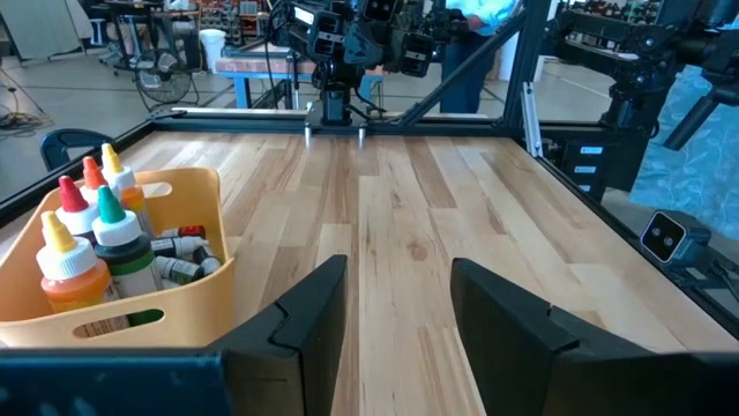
Q: up or down, gripper frame, gripper line to the tray at <198, 292>, how far
A) 0.08 metres up B) 0.08 metres down
A: B
Q: Relative to where the hand is now, is the food coloring bottles at <117, 238> left or right?
A) left B) right
A: A
Q: Report the distance the tray at <198, 292> lies ahead of the fingertips along the gripper's heading.
A) 0.11 metres B) 0.08 metres
A: A
Q: Please estimate how far the food coloring bottles at <117, 238> lies ahead of the gripper tips along its pointing axis.
A) 0.29 metres B) 0.07 metres C) 0.14 metres D) 0.62 metres
A: C
Q: How much lateral travel brings the tool tip in line with the tray at <198, 292>?
A) 0.12 metres to the left B) 0.12 metres to the right
A: A
